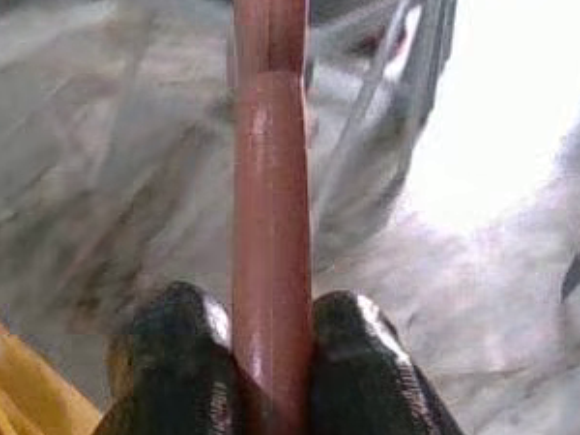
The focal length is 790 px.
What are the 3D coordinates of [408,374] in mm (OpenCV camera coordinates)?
(11, 15, 77)

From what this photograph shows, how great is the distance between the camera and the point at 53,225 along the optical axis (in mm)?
1190

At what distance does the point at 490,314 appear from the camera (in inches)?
45.46

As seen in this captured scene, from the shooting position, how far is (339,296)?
95mm

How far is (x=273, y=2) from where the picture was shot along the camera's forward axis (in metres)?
0.098

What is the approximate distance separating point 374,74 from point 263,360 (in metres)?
1.045

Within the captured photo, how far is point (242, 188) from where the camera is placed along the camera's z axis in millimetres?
92

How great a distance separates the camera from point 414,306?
3.768 feet

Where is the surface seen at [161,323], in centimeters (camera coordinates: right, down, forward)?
(-1.4, 1.2, 8.6)

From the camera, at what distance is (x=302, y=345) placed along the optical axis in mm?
81

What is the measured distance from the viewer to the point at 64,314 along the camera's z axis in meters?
1.044

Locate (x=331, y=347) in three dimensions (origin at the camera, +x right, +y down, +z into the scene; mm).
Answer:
(4, 14, 82)

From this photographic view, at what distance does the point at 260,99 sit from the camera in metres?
0.096

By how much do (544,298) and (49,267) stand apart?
2.396ft
